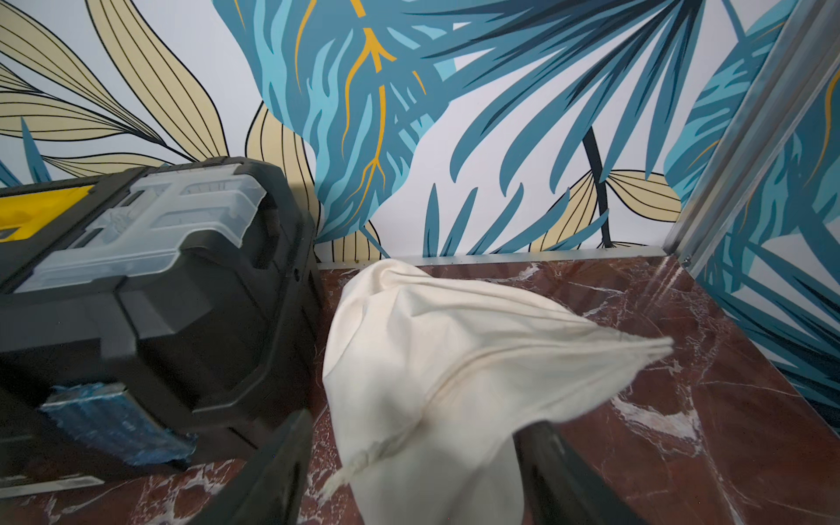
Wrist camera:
Operator: What's the depth of the toolbox located at (x=162, y=292) in this frame?
1. 25.0 cm
2. 15.3 cm
Robot: 2
Operator: So is the toolbox located at (x=162, y=292) left of the fingers, or right of them?
1. right
2. left
Robot: 2
